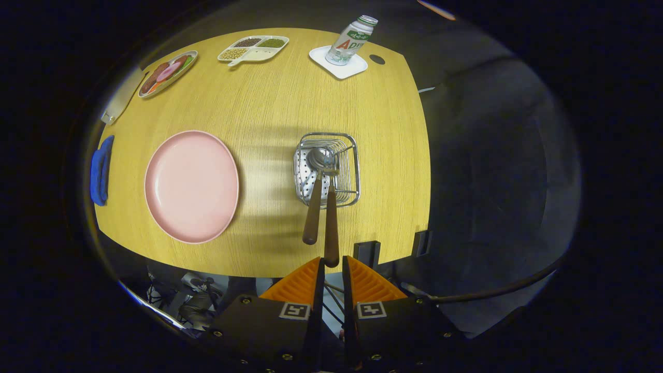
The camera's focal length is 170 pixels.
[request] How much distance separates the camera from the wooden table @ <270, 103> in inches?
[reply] roughly 10.5 inches
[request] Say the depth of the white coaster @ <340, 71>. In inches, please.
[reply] roughly 12.0 inches
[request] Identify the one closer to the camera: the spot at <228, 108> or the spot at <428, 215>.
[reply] the spot at <228, 108>
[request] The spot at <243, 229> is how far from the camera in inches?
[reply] roughly 10.1 inches
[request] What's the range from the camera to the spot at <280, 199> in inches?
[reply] roughly 11.1 inches
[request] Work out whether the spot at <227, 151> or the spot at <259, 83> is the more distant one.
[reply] the spot at <259, 83>
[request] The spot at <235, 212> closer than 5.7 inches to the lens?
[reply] no
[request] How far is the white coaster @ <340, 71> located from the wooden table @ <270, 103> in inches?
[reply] roughly 7.9 inches
